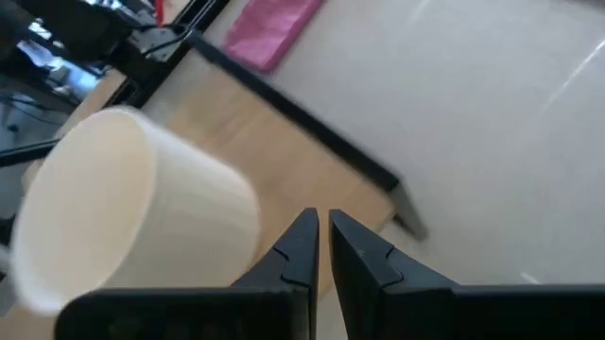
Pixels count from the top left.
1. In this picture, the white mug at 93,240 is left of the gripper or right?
That's left.
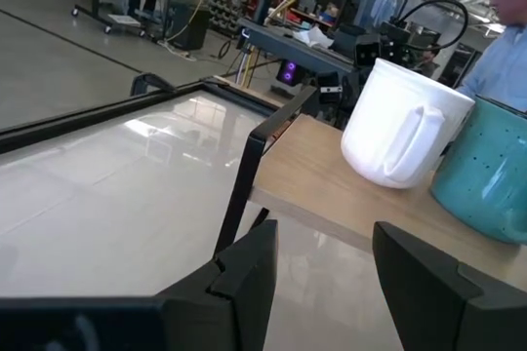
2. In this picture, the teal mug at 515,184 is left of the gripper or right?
That's right.
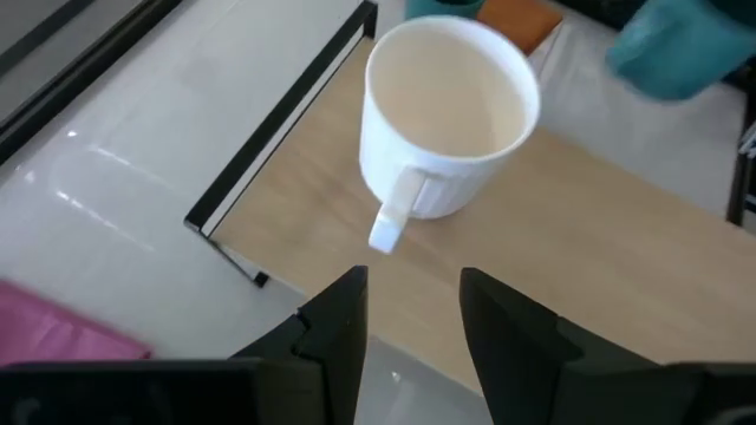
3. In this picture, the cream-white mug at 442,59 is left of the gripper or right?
That's right.
